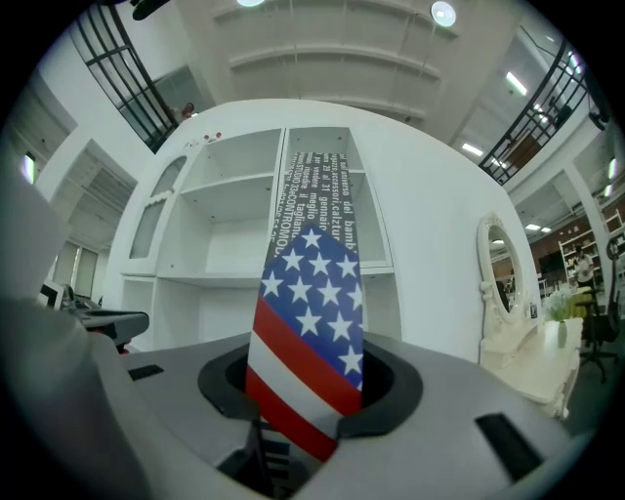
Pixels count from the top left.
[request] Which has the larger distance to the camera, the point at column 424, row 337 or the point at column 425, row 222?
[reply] The point at column 425, row 222.
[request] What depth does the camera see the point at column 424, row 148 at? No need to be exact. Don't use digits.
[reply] Eighty-six centimetres.
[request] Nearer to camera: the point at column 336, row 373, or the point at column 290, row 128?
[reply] The point at column 336, row 373.
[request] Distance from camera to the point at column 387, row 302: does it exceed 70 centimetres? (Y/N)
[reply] N.
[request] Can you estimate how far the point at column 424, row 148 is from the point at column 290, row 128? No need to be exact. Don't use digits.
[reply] One hundred seven centimetres.
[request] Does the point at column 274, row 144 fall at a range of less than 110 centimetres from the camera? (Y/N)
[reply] Y.
